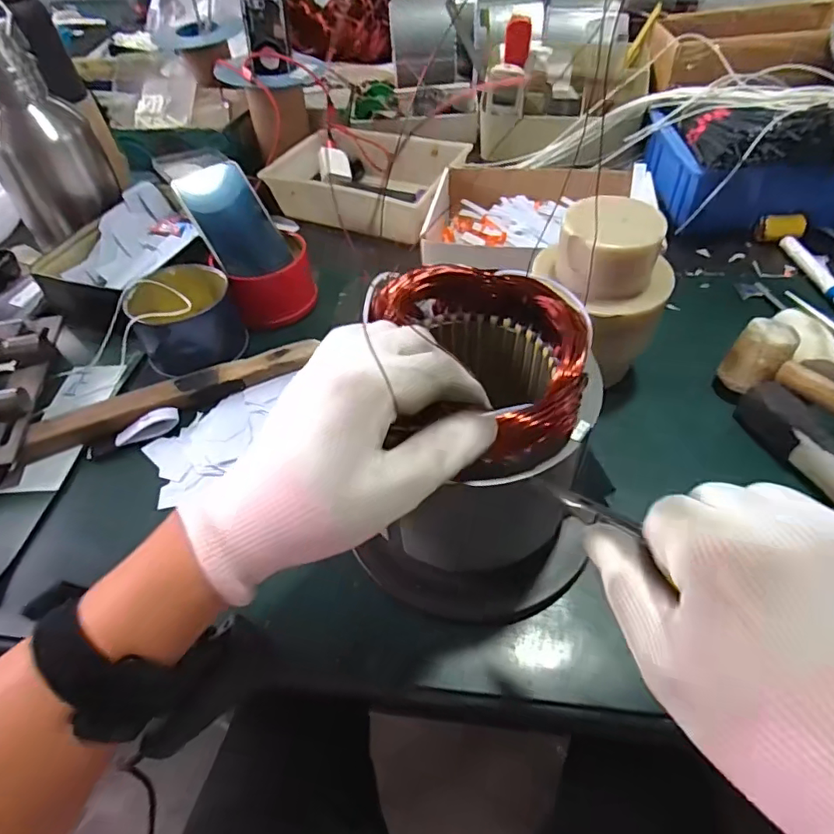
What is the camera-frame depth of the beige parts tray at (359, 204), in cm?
74.4
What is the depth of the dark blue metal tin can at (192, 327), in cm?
53.2
